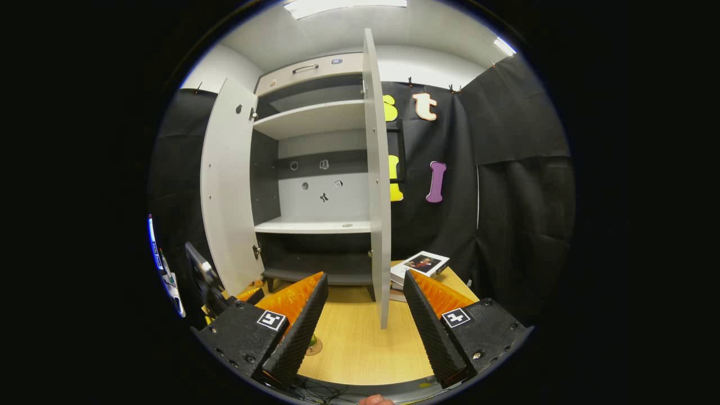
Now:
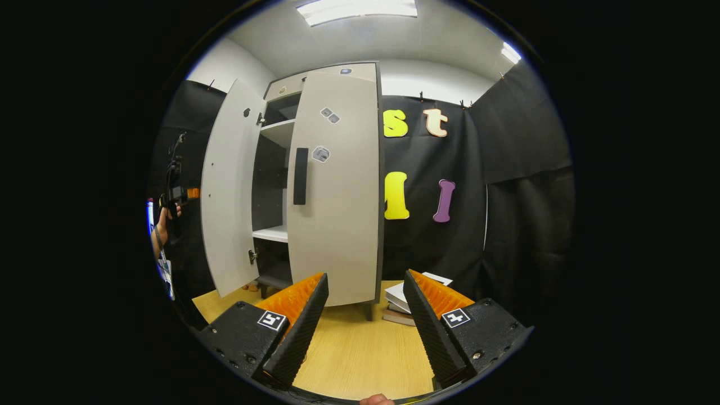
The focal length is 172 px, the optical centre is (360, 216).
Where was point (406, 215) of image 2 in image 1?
[400, 197]
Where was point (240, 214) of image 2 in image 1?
[241, 212]
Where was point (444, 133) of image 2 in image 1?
[434, 116]
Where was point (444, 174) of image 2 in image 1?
[434, 156]
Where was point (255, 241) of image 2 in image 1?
[258, 235]
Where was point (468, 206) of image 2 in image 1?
[460, 187]
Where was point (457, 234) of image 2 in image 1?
[450, 213]
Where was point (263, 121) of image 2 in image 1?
[255, 116]
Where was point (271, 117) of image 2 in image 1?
[263, 110]
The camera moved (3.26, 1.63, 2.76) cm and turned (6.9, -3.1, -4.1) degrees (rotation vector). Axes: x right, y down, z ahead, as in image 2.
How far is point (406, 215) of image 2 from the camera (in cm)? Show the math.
Match in image 1: (400, 197)
Lens distortion: small
Corrected for the turn = (400, 197) rotated by (-6.9, 3.1, 4.1) degrees = (410, 221)
Shift in y = 221 - 215 = 6 px, too small to triangulate
Depth by eye ≈ 99.3 cm
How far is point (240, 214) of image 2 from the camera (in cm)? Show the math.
Match in image 1: (241, 212)
Lens distortion: too large to triangulate
Depth by eye ≈ 53.1 cm
